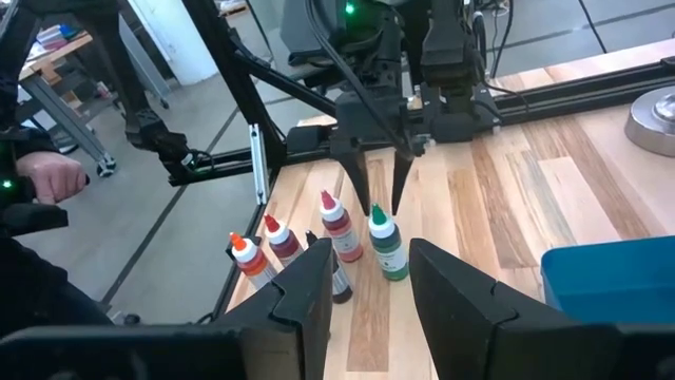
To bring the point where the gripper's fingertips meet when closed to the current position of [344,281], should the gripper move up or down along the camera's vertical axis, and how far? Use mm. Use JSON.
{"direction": "down", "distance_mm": 89}

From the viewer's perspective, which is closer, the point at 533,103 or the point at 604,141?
the point at 604,141

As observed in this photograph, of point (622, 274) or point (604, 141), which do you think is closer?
point (622, 274)

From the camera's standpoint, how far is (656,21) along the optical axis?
2.301 m

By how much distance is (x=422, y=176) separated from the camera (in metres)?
0.558

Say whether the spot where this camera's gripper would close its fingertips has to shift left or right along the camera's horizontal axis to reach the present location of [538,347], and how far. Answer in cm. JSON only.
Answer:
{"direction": "right", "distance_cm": 1.8}

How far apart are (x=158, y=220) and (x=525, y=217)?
237.3 cm

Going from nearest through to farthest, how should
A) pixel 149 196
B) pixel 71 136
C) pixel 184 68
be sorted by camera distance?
1. pixel 149 196
2. pixel 71 136
3. pixel 184 68

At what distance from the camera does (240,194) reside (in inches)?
87.75

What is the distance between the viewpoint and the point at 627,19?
244.2cm

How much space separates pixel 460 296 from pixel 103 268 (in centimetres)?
252.1

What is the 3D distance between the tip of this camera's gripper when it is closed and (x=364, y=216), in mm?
424

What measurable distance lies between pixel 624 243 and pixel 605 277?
44mm

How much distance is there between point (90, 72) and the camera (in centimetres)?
352.9

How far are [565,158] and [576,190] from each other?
2.63 inches

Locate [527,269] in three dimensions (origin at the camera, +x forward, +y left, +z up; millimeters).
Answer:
(389, -217, -88)

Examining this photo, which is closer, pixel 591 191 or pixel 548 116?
pixel 591 191

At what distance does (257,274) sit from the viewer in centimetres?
43.3

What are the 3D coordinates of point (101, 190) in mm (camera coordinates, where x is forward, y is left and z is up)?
(2926, 2041, 17)

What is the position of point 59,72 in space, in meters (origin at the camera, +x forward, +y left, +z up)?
(3.422, 2.818, 1.214)

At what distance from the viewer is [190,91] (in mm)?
4302

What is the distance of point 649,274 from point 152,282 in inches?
80.70

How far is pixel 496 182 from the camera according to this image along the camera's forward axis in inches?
19.72

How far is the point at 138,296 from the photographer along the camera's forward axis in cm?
180.3

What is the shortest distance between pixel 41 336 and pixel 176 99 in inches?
187.31

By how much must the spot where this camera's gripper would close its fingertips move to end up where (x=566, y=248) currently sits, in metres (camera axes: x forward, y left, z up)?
(0.208, -0.203, -0.034)

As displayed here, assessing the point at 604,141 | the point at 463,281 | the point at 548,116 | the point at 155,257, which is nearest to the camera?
the point at 463,281
